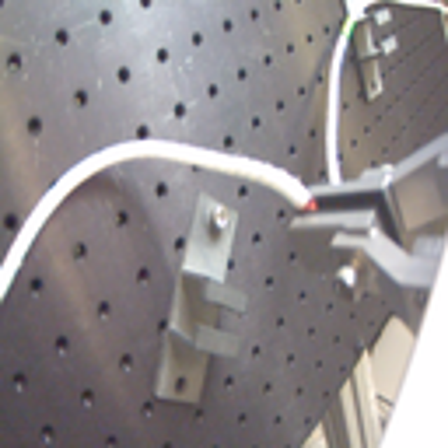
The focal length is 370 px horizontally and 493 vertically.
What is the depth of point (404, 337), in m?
1.410
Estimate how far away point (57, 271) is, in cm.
16.0
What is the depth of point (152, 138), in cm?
18.8
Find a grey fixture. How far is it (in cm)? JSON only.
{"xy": [201, 288], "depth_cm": 17.9}
